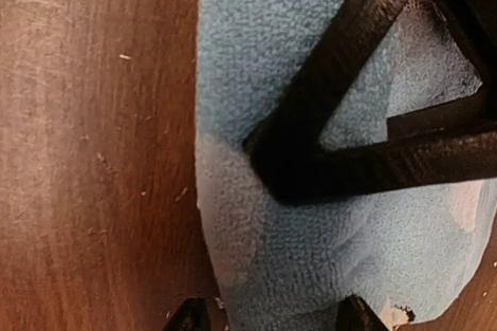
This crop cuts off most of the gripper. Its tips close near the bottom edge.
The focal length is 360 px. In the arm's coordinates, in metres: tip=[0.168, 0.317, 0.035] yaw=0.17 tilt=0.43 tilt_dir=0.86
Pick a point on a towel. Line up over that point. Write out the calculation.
Towel: pixel (292, 252)
Going straight down, the gripper lands at: (274, 315)
Gap right in the image ~ 0.002 m
Gap up in the image ~ 0.025 m
Image right, in the arm's axes = (cos(yaw), sin(yaw)) = (cos(0.17), sin(0.17)) = (0.986, 0.169)
Image up, in the arm's axes = (-sin(yaw), cos(yaw)) = (-0.169, 0.986)
Move = gap right * image right + gap up * image up = 0.002 * (0.986, 0.169) + 0.025 * (-0.169, 0.986) = (-0.002, 0.025) m
New position = tip + move = (0.168, 0.317) + (-0.002, 0.025) = (0.166, 0.342) m
Distance to move = sqrt((-0.002)**2 + 0.025**2) = 0.025 m
Lined up before the move (within 0.02 m)? 0.025 >= 0.02, so no
